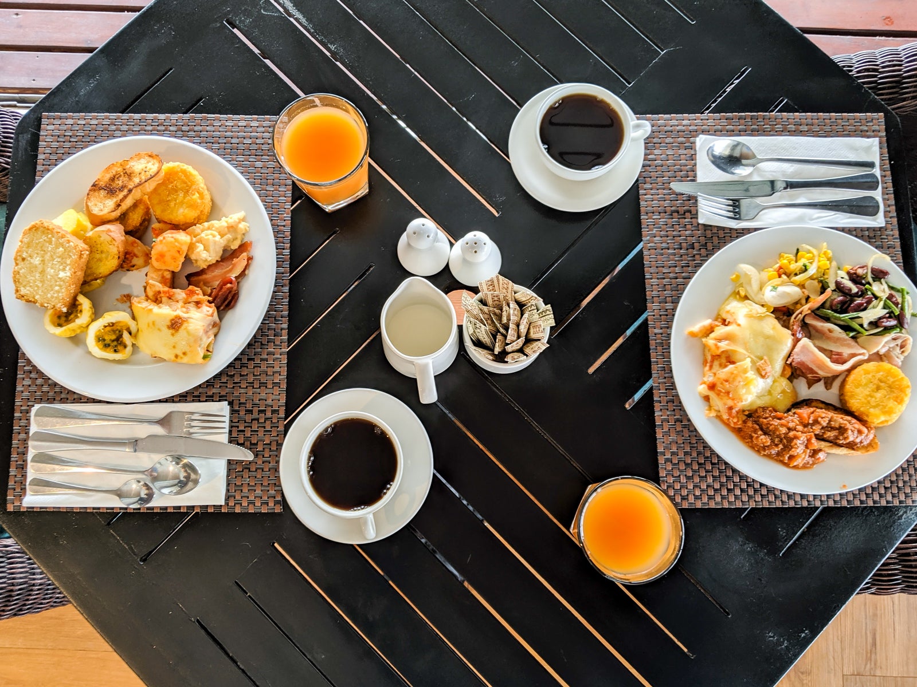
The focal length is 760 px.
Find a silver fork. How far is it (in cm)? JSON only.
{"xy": [163, 422], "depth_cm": 79.9}
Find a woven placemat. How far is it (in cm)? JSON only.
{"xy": [259, 354], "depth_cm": 82.9}
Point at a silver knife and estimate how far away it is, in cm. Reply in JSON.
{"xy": [140, 446], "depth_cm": 79.2}
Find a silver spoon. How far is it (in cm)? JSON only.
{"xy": [160, 472], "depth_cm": 79.9}
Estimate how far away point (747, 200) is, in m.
0.838
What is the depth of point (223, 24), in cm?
88.3
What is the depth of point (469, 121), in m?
0.872
